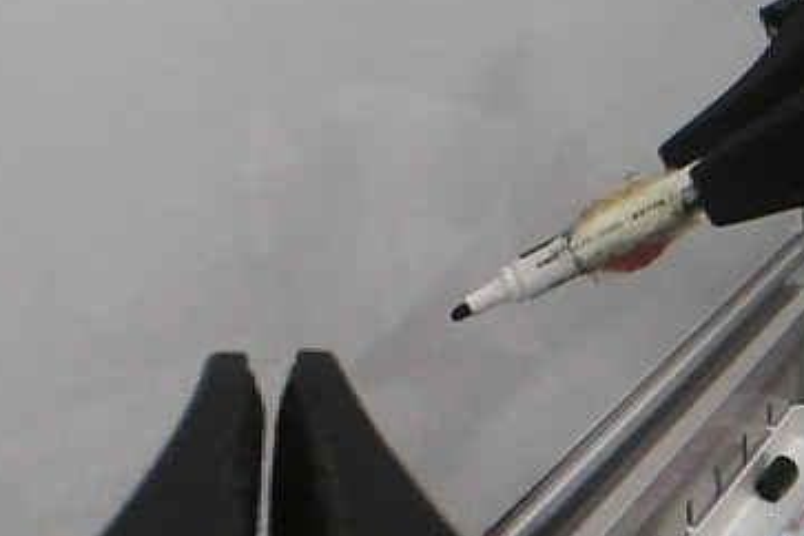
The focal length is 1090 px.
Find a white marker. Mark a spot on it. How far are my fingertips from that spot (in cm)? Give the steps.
Where the fingertips would meet: pixel (265, 430), depth ~ 11.6 cm
White marker: pixel (625, 229), depth ~ 34.6 cm
Ahead = object depth - fingertip depth = 34.6 - 11.6 = 23.0 cm
Right of the fingertips ~ 11.3 cm
Down from the fingertips ~ 0.2 cm
Distance = sqrt(ahead**2 + right**2 + down**2) = sqrt(23.0**2 + 11.3**2 + 0.2**2) = 25.6 cm
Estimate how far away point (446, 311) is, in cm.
43.6
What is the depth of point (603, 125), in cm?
51.4
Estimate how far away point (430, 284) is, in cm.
42.7
